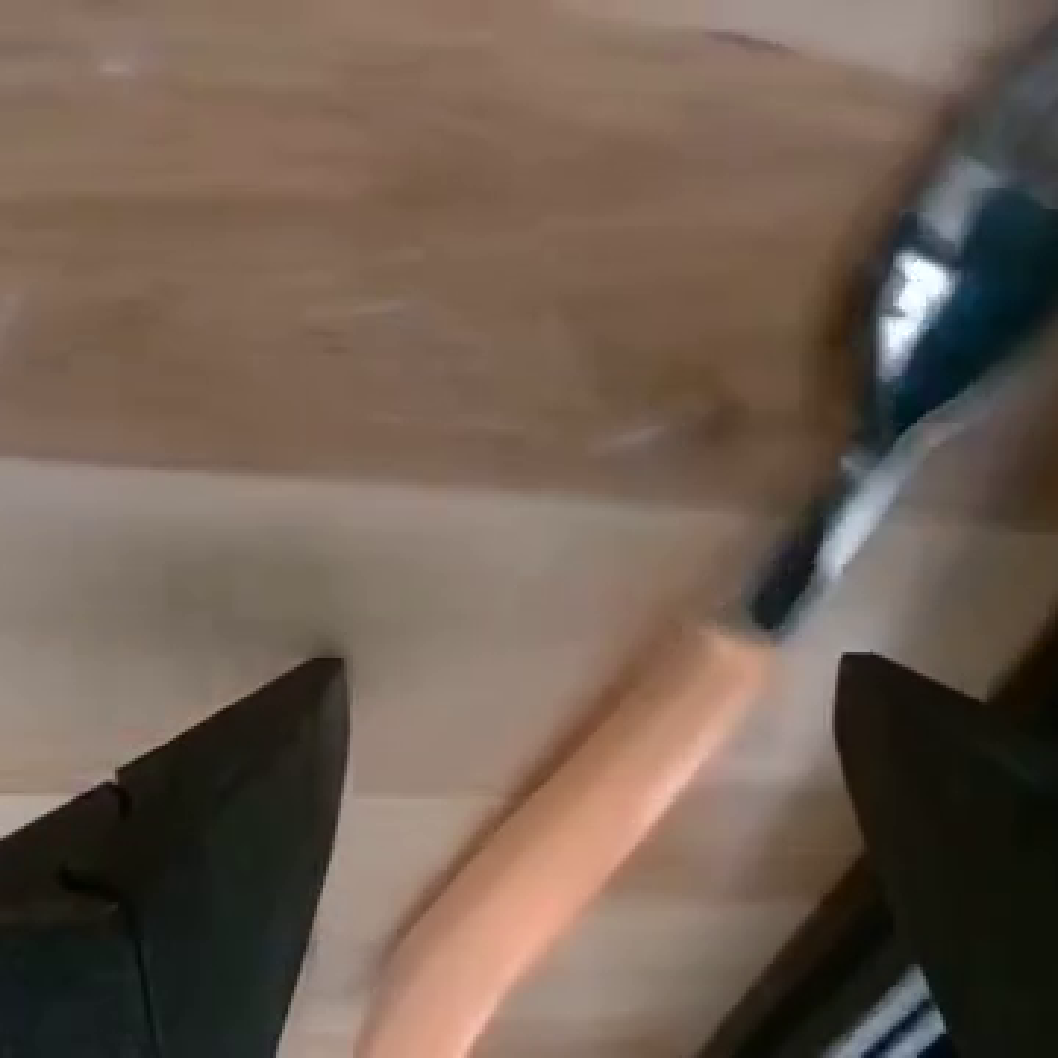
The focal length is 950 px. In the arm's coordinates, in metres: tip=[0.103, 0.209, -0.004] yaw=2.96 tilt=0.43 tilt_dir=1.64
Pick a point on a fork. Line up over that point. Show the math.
Fork: at (745, 677)
Where the gripper would land: (592, 641)
Offset right in the image ≈ 0.018 m
Offset up in the image ≈ -0.006 m
Image right, in the arm's axes = (cos(yaw), sin(yaw)) = (cos(2.96), sin(2.96)) = (-0.984, 0.181)
Image up, in the arm's axes = (-sin(yaw), cos(yaw)) = (-0.181, -0.984)
Move = offset right × image right + offset up × image up = 0.018 × (-0.984, 0.181) + (-0.006) × (-0.181, -0.984) = (-0.017, 0.009) m
Target = tip + move = (0.103, 0.209) + (-0.017, 0.009) = (0.086, 0.218) m
Distance to move = √((-0.017)² + 0.009²) = 0.019 m
Lined up before the move (within 0.02 m)? 0.019 < 0.02, so yes
